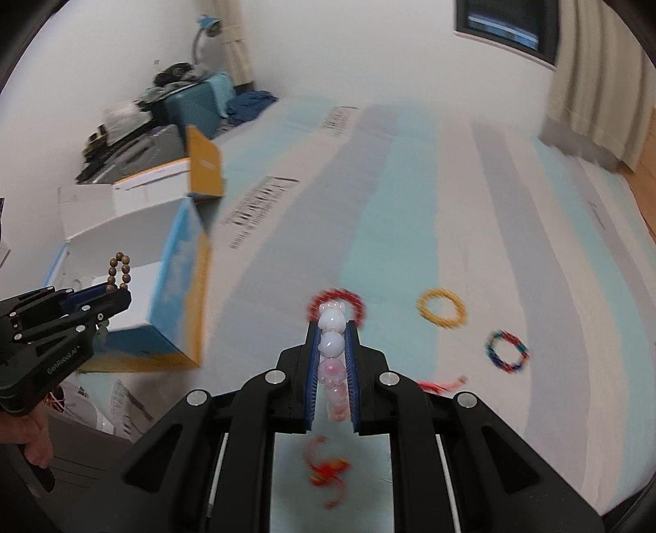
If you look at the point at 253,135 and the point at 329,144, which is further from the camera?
the point at 253,135

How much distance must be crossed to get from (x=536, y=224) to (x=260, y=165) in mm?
751

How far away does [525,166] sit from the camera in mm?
638

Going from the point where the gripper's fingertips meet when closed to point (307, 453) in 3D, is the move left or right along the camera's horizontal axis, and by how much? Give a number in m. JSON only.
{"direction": "left", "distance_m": 0.030}

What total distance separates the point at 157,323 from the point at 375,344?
25.2cm

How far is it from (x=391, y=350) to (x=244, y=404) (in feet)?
0.86

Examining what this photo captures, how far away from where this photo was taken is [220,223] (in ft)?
1.57

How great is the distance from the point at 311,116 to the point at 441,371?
988mm

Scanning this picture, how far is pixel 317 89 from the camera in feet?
3.22

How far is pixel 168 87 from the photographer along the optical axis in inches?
27.07

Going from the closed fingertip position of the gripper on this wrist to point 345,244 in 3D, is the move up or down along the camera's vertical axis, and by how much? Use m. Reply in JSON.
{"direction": "up", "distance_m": 0.074}

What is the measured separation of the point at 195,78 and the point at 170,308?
1106 millimetres

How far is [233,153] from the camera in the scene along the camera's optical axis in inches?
28.99

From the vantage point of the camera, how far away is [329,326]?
11.4cm

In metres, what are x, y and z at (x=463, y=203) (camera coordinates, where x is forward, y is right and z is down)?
(0.510, 0.293, -0.146)

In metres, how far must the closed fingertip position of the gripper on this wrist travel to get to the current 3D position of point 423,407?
0.07

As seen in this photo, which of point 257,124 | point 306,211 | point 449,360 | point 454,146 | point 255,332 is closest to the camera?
point 449,360

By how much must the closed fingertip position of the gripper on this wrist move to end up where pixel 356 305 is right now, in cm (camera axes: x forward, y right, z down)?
(20.9, 2.8, 1.4)

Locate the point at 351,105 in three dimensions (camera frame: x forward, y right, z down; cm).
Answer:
(91.6, 7.3, -68.5)

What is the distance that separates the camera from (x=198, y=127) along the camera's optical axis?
0.84 meters

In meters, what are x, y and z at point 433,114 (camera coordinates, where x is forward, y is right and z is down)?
(0.865, 0.415, -0.643)

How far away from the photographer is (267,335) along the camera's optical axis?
31.3 centimetres

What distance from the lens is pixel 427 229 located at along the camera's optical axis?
1.469ft

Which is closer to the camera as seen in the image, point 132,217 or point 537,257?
point 132,217

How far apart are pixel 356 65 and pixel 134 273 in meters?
1.13

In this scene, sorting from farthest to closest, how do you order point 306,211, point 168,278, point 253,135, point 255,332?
point 253,135
point 306,211
point 255,332
point 168,278

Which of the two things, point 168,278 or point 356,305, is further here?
point 356,305
